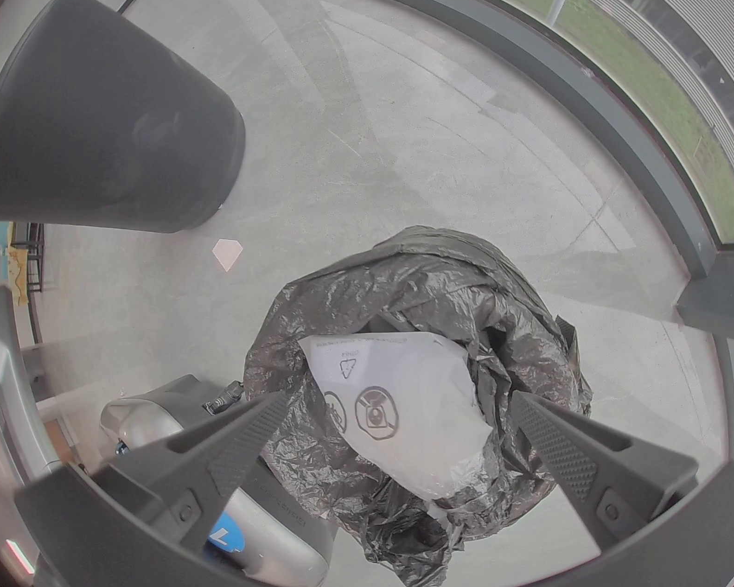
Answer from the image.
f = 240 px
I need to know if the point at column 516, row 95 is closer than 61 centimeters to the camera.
yes
